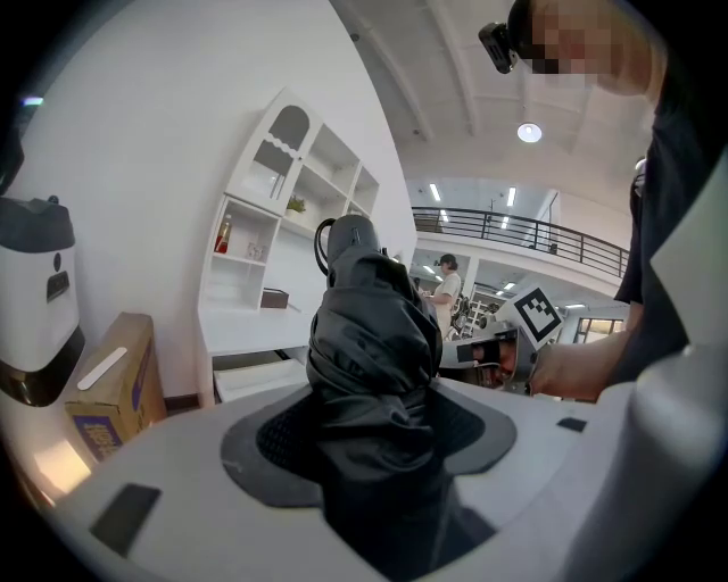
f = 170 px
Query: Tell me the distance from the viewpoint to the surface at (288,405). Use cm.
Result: Approx. 7.0 cm
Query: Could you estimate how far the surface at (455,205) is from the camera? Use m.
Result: Approx. 4.662 m
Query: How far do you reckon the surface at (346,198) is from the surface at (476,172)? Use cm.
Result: Approx. 487.3 cm
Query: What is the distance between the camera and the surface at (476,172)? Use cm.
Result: Approx. 366.6 cm
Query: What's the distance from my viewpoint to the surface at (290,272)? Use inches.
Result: Approx. 45.5 in
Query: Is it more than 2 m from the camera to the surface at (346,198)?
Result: No
